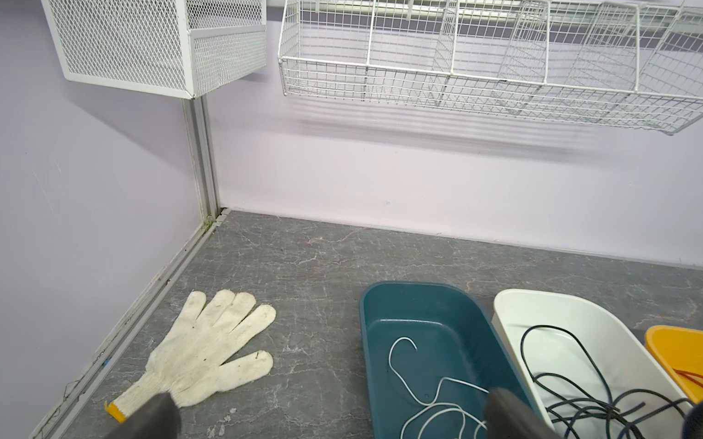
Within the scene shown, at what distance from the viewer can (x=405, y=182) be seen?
2.205ft

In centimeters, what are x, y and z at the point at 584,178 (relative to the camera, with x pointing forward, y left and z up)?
(65.6, -45.3, 7.3)

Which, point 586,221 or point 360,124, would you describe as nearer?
point 360,124

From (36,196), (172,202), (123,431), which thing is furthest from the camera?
(172,202)

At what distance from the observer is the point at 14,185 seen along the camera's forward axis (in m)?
0.281

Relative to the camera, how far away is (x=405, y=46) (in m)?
0.554

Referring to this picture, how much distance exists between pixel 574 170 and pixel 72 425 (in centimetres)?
85.9

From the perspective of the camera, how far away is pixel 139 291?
490 millimetres

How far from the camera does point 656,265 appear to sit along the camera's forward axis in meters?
0.677

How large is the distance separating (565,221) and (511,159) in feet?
0.600

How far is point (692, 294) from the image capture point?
0.613 m

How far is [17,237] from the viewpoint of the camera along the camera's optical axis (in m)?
0.288

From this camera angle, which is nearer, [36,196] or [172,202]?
[36,196]

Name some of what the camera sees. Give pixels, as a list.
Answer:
- white cable (428,417)

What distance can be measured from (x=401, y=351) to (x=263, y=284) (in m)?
0.236

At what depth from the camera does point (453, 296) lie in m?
0.446

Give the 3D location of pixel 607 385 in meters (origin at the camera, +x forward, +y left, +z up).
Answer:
(0.419, -0.326, -0.201)
